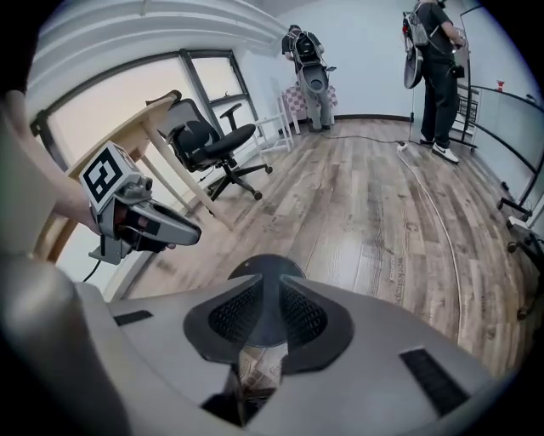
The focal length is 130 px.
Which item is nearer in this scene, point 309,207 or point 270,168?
point 309,207

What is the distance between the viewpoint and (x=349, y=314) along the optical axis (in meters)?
0.05

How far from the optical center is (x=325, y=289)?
0.08 metres

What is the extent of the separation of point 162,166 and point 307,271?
1.67m

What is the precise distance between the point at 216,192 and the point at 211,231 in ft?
1.06

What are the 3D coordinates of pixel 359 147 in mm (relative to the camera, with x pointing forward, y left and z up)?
(1065, -890, 695)

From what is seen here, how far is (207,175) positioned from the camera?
1.29 m

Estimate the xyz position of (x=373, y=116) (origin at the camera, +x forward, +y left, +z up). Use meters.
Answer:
(1.706, -1.948, 1.923)

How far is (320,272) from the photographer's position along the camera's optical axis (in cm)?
47.0

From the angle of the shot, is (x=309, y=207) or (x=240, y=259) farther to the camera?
(x=309, y=207)

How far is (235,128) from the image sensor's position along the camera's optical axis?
0.98m

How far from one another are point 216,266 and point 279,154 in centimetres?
138.7

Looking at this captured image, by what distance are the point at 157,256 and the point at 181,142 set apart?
97.0cm

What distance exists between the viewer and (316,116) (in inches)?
66.62

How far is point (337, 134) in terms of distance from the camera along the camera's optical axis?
1.49 metres

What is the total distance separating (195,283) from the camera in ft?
1.94

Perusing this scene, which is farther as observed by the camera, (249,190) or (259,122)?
(259,122)
